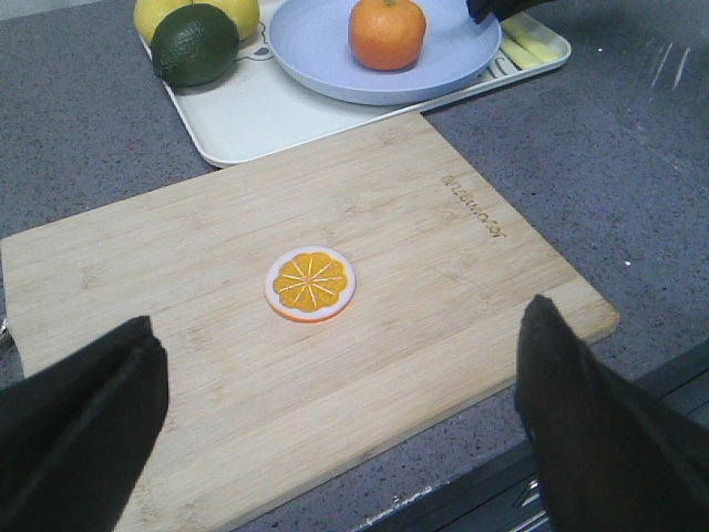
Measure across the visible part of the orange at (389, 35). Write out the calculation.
True size ≈ 7.0 cm
Edge pixels: (348, 35), (423, 35)
Size in the image = 423 − 348 = 75 px
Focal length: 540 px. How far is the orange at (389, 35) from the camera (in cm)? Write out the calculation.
Depth = focal length × true size / size in the image = 540 × 7.0 / 75 = 50.4 cm
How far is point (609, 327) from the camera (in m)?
0.326
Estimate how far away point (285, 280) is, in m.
0.344
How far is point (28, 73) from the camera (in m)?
0.539
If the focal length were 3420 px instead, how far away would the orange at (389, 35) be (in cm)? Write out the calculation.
Depth = focal length × true size / size in the image = 3420 × 7.0 / 75 = 319.2 cm
